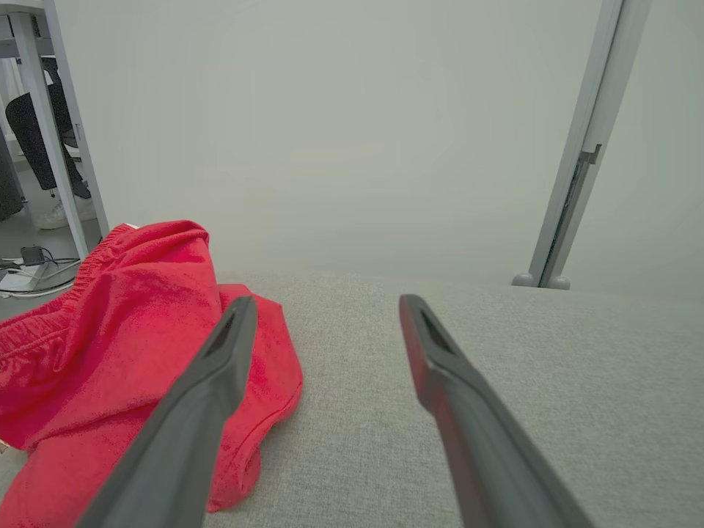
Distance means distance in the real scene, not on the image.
line length the point at (70, 76) to the point at (386, 130):
25.7 in
Euclidean distance the point at (493, 37) to the point at (67, 402):
29.0 in
measured depth of the point at (42, 273):
47.0 in
the point at (73, 400) camera depth:
8.1 in
which farther the point at (67, 402) or the point at (493, 37):
the point at (493, 37)
